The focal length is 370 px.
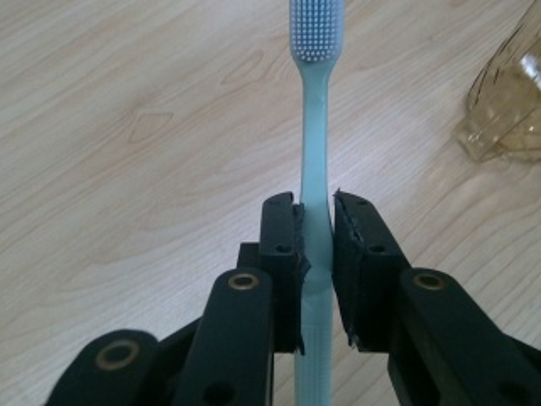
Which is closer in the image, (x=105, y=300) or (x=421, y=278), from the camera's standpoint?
(x=421, y=278)

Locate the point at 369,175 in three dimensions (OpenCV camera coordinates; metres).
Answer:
(0.060, -0.017, 0.221)

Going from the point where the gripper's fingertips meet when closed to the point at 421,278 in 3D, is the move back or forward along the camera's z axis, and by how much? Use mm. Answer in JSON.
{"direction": "back", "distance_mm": 41}

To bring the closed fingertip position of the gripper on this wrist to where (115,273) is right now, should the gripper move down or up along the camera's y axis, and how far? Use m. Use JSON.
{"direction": "down", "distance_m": 0.031}

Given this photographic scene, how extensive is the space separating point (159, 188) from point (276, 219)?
0.144m

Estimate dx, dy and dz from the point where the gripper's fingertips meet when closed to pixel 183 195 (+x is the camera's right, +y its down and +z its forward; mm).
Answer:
(-63, -12, 104)

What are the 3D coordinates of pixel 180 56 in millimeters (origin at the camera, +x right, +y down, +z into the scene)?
(-61, -99, 248)

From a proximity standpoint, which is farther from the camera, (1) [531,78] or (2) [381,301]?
(1) [531,78]

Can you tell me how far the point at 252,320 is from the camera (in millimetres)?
61

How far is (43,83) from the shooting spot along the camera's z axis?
0.242 metres

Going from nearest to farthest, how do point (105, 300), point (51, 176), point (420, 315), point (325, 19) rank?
1. point (420, 315)
2. point (325, 19)
3. point (105, 300)
4. point (51, 176)

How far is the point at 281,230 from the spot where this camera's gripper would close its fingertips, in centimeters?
2.9

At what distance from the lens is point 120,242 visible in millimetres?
208

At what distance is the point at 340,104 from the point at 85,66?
171mm

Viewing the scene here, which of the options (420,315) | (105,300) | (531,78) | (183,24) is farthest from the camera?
(183,24)

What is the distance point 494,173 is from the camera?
0.222 meters

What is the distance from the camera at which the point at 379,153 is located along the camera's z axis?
0.226 m

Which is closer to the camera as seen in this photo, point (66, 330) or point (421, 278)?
point (421, 278)

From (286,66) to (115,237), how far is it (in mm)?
153

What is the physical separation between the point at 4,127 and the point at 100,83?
0.211ft

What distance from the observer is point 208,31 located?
25.5 cm

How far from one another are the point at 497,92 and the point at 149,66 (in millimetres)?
213

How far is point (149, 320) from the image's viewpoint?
194 mm

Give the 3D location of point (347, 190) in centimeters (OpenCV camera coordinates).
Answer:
(4.6, -0.7, 21.8)

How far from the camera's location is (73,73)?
0.801ft

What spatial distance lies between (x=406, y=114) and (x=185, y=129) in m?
0.142

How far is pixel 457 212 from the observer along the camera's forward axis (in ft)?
0.700
